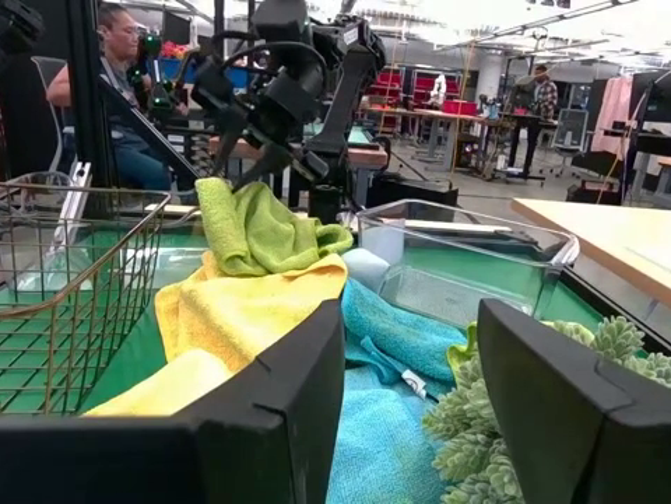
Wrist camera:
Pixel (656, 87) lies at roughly 359.5 centimetres from the camera.
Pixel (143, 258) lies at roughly 43.7 centimetres from the camera.
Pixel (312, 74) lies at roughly 53.7 centimetres from the camera.
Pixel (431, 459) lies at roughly 26.9 centimetres from the camera.
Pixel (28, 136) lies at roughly 271.9 centimetres from the camera.
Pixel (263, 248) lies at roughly 50.7 centimetres from the camera.
